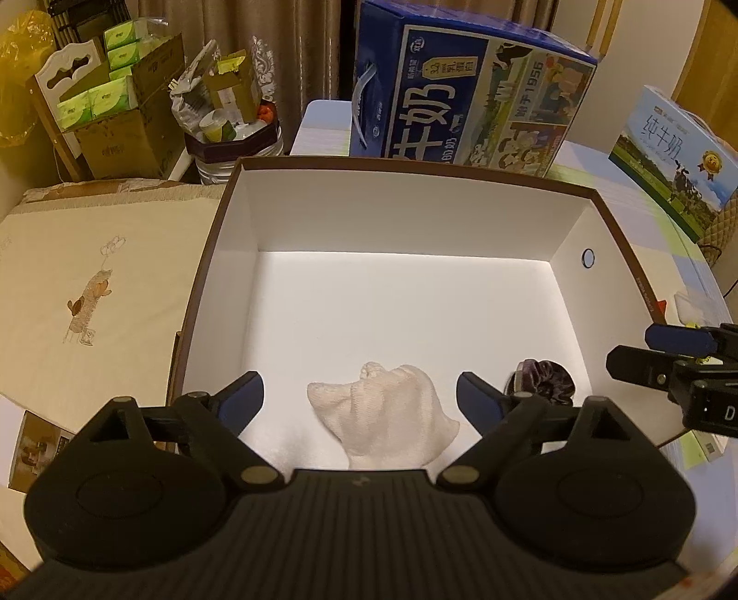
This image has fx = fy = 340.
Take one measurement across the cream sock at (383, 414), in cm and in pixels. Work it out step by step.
Real span: about 7.8 cm
Edges: (339, 443), (433, 383)
Span in the image = sqrt((433 - 339)^2 + (443 - 383)^2) = 112 px
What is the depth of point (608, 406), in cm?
7.5
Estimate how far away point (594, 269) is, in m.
0.285
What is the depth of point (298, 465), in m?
0.233
